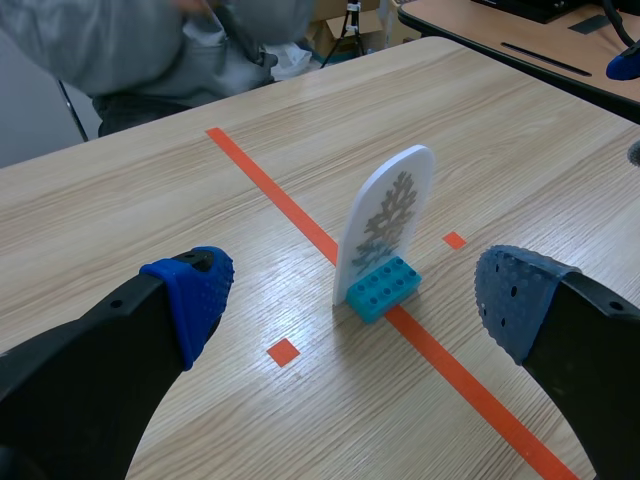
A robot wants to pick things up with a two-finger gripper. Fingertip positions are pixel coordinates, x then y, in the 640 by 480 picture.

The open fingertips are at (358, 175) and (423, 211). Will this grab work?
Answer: Yes

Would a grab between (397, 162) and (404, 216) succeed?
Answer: Yes

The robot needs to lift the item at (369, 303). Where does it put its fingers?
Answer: [[352, 187], [432, 195]]

